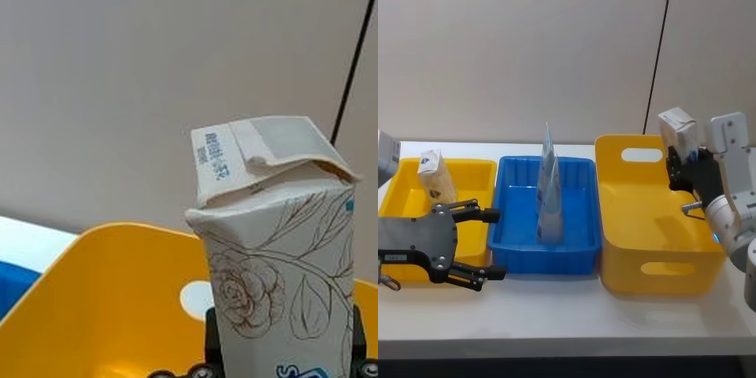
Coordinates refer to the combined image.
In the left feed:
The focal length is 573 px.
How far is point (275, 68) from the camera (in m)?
0.448
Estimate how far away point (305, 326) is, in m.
0.134
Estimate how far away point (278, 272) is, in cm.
12.6
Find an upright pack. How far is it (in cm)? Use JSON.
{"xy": [276, 279], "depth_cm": 12.7}
